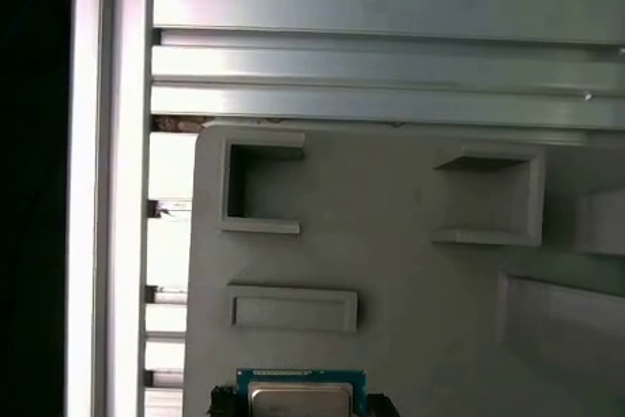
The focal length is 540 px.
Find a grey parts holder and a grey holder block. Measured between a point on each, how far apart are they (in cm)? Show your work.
Grey parts holder: pixel (255, 154), depth: about 23.0 cm
Grey holder block: pixel (493, 206), depth: about 24.2 cm
Gap in the image plane: about 10.9 cm
Depth gap = 24.2 - 23.0 = 1.2 cm
Total distance = sqrt(gap in the image plane^2 + depth gap^2) = sqrt(10.9^2 + 1.2^2) = 11.0 cm
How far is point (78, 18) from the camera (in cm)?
24.8
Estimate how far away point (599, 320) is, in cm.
17.0
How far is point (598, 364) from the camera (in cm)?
16.9
